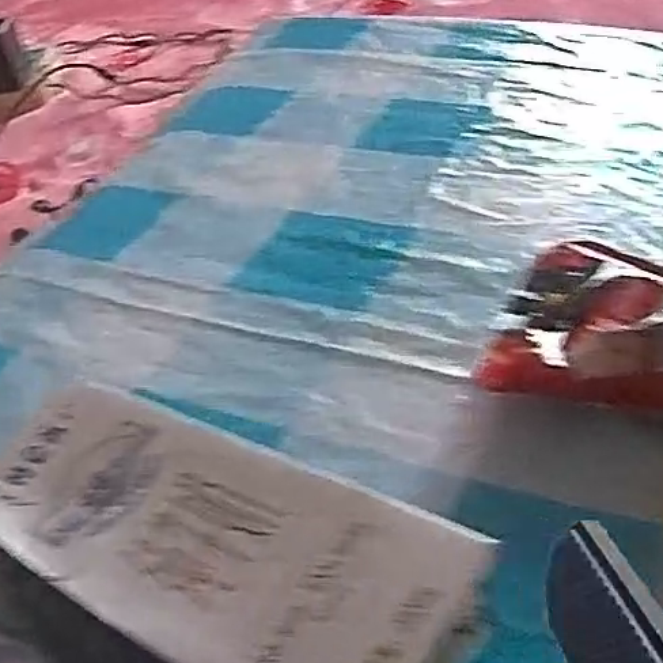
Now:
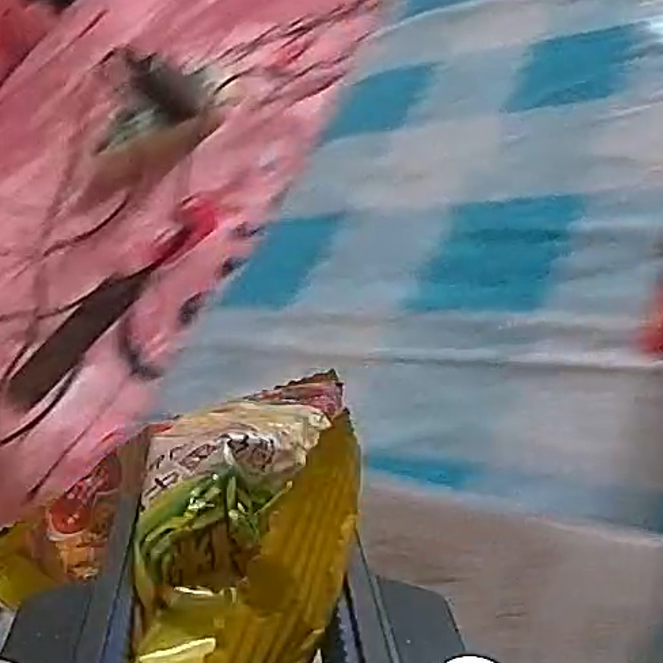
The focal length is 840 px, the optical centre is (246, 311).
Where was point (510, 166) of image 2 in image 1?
[348, 191]
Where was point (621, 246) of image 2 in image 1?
[446, 277]
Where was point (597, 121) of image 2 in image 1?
[438, 174]
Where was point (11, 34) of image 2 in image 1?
out of view
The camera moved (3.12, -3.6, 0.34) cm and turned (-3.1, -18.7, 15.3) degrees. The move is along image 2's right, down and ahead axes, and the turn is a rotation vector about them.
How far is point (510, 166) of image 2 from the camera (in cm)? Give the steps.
Same point in image 1: (348, 191)
Lens distortion: too large to triangulate
Estimated depth ~ 31.1 cm
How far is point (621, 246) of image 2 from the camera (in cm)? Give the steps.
Same point in image 1: (446, 277)
Lens distortion: too large to triangulate
Estimated depth ~ 24.7 cm
